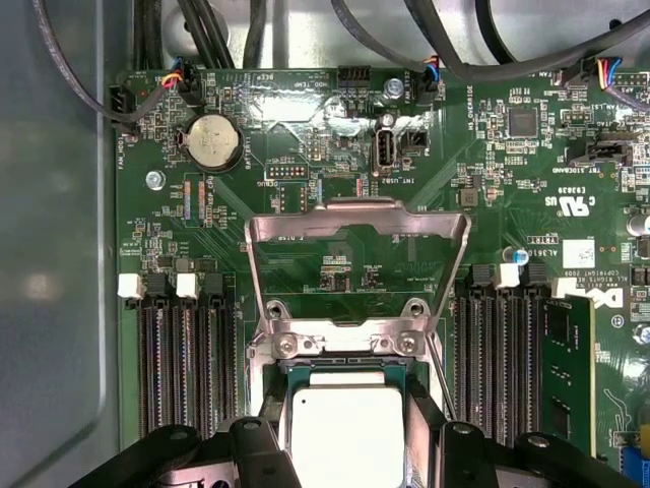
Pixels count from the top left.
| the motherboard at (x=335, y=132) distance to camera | 159 mm. |
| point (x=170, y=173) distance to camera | 159 mm. |
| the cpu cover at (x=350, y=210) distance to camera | 108 mm. |
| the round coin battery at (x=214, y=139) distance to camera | 153 mm. |
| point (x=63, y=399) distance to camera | 128 mm. |
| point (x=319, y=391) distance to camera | 151 mm. |
